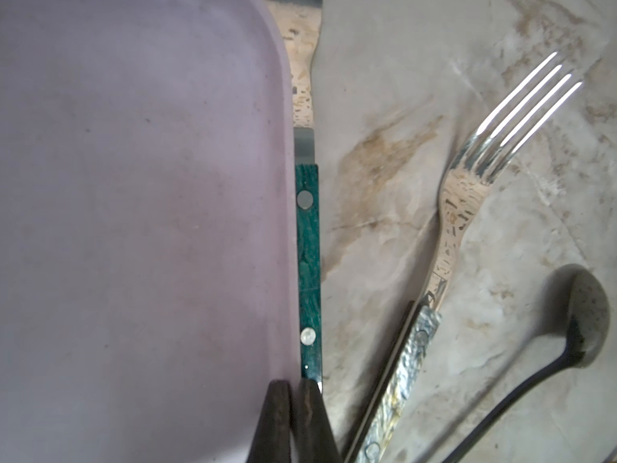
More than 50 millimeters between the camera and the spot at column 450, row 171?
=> yes
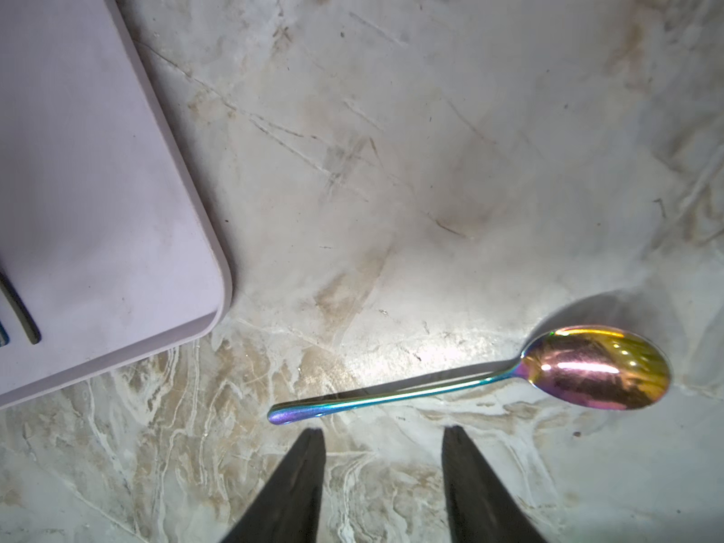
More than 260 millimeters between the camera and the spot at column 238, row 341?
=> no
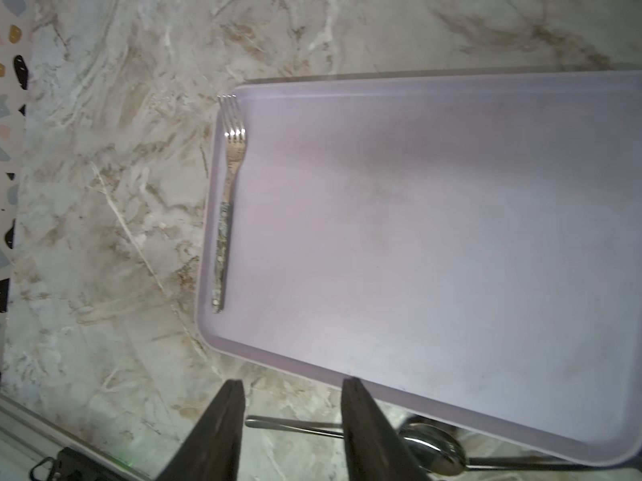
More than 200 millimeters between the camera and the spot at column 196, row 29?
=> yes
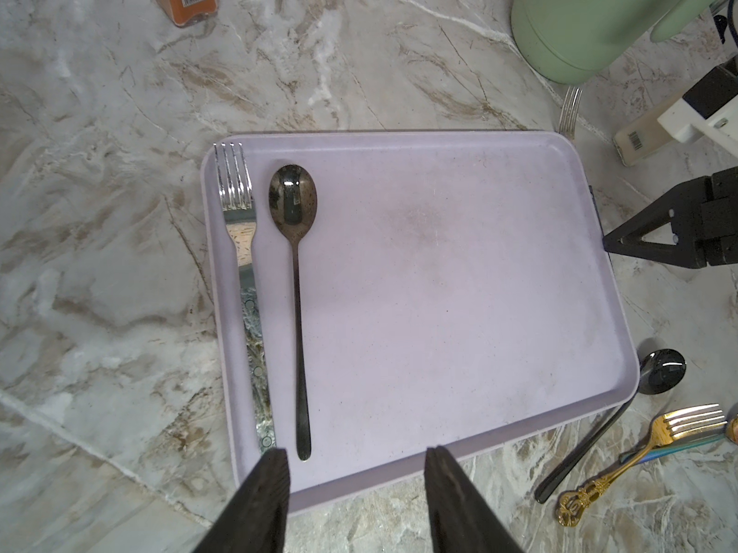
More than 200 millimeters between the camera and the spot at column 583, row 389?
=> yes
